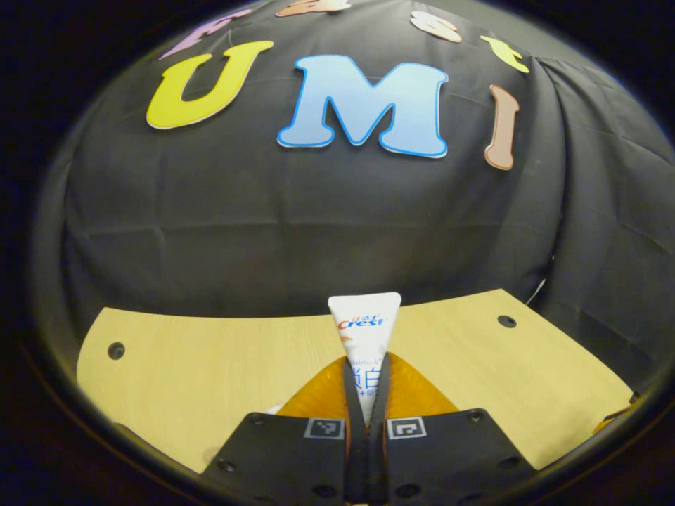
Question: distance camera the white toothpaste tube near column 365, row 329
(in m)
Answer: 0.137 meters

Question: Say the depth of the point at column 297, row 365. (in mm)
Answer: 312 millimeters

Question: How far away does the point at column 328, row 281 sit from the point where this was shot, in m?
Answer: 0.542 meters

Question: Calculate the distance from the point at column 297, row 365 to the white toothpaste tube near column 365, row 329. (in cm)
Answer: 24.3 centimeters

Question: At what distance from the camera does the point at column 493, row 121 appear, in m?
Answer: 0.428 meters

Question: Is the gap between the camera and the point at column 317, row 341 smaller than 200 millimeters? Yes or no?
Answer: no

